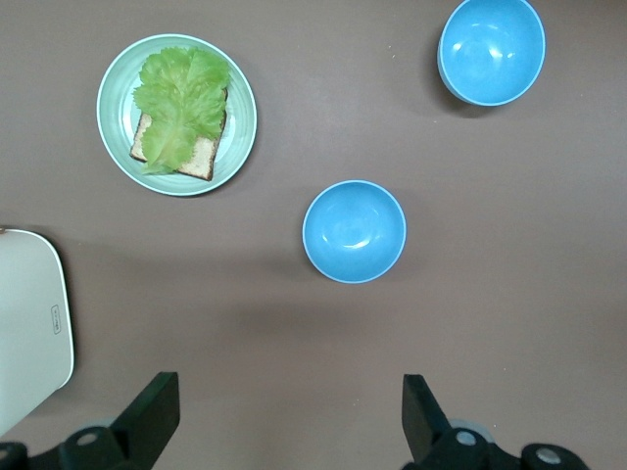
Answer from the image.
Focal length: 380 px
> How far forward, along the gripper's axis, is the brighter blue bowl seen at (354,225) from the tips of the jaws? Use a full sentence.
The forward distance from the fingertips along the gripper's axis to the brighter blue bowl seen at (354,225) is 37.1 cm.
> Please tell me if, in the camera image, the end effector must shift up or down to be aimed at the brighter blue bowl seen at (354,225). Use a full sentence.
For the jaws to point directly at the brighter blue bowl seen at (354,225), the camera frame direction is up.
> Relative to my fingertips, how far to the side is the brighter blue bowl seen at (354,225)? Use a full sentence.
Seen from the wrist camera, the brighter blue bowl seen at (354,225) is offset from the fingertips by 6.2 cm right.
